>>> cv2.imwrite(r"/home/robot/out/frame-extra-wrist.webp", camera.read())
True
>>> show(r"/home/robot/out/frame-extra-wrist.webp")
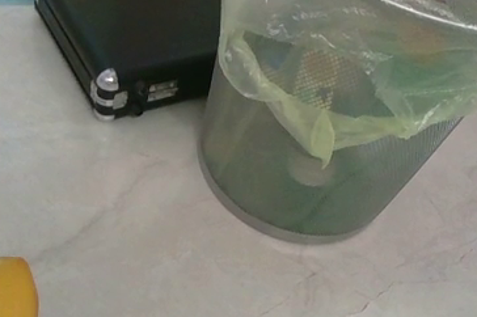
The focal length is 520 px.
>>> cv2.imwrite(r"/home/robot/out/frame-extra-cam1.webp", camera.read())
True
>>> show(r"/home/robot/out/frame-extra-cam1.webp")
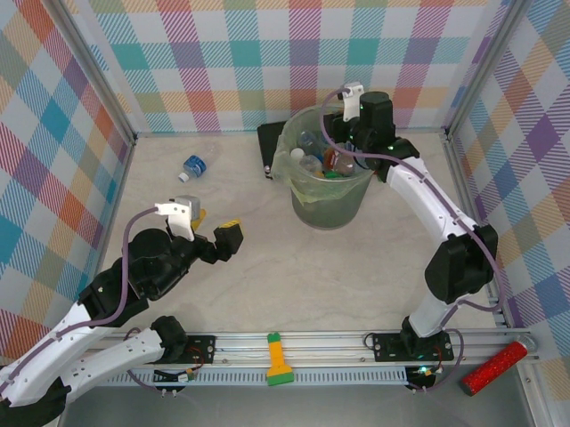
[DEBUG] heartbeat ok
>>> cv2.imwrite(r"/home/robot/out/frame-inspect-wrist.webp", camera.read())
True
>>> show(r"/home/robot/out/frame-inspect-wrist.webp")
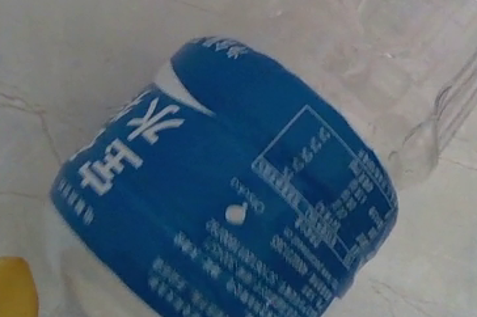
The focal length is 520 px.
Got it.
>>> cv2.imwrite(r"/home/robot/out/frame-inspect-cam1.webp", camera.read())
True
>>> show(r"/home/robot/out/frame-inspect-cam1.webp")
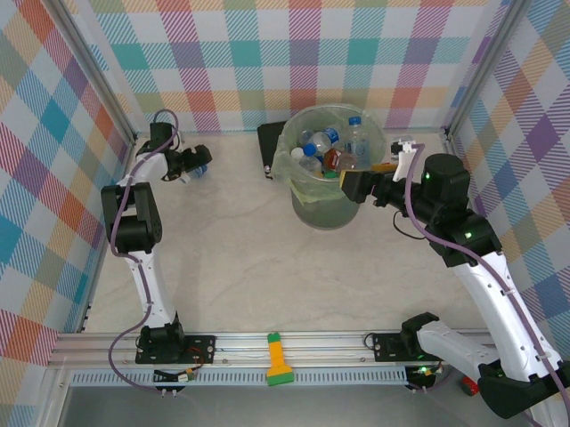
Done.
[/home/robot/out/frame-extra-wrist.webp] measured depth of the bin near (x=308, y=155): 40.6cm
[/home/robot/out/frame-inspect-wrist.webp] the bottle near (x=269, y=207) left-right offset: left 0.4cm
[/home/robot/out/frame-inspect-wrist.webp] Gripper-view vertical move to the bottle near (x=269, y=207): up
